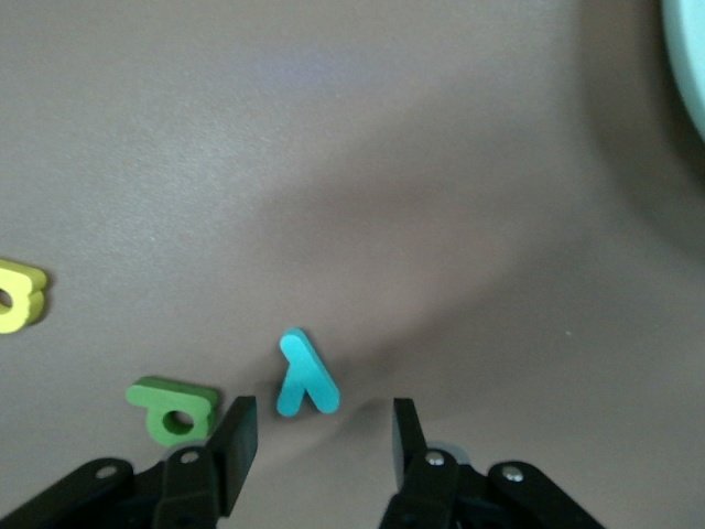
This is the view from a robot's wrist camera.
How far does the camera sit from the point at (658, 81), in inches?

5.8 in

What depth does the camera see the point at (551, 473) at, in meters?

0.177 m

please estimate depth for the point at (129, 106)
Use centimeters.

14.8 cm

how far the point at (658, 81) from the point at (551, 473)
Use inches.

6.1 in

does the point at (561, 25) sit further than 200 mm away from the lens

no

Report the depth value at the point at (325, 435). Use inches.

6.8 in

